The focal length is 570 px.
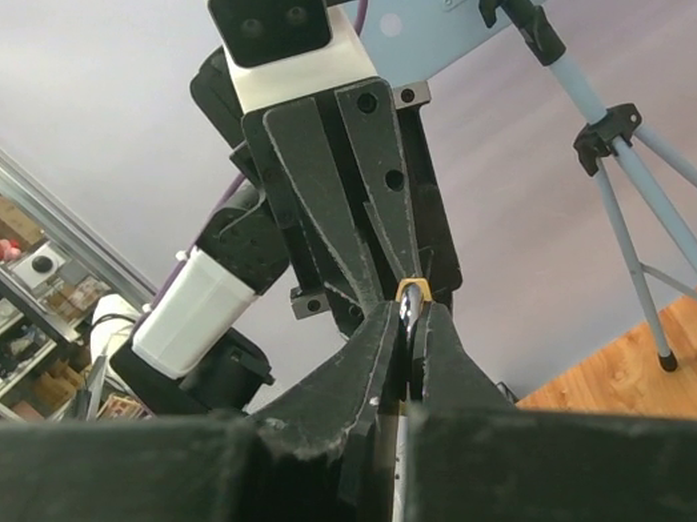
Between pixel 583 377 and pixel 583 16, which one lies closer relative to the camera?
pixel 583 16

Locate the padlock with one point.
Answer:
[411,286]

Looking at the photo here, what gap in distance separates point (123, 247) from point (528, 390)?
630mm

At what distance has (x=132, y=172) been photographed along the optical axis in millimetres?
794

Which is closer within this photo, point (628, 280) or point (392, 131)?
point (392, 131)

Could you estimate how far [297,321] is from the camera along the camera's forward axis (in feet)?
2.809

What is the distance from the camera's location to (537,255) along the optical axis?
0.770 metres

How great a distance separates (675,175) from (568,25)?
0.799ft

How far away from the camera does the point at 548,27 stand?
445 millimetres

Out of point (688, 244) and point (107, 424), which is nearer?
point (107, 424)

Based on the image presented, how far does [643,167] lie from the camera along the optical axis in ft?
1.533

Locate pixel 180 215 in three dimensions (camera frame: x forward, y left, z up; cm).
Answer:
(81.0, 22.4, 6.3)

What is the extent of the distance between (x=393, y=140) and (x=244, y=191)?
16.8 centimetres

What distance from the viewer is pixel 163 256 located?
2.755 feet

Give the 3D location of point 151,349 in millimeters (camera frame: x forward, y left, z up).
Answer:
(503, 162, -73)

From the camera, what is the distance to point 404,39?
512 mm

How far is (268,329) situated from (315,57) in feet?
2.173

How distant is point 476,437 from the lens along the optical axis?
3.3cm
